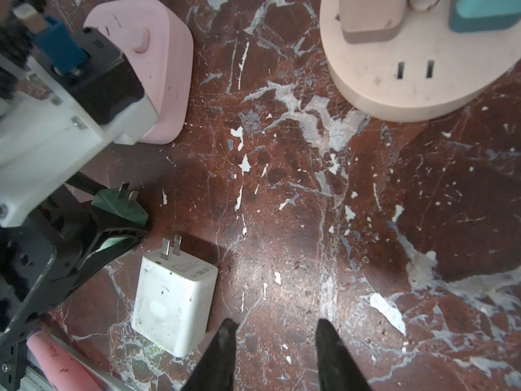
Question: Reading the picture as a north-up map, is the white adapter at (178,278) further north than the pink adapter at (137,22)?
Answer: no

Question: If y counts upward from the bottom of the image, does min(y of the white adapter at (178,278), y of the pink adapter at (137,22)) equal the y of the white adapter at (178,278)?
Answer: yes

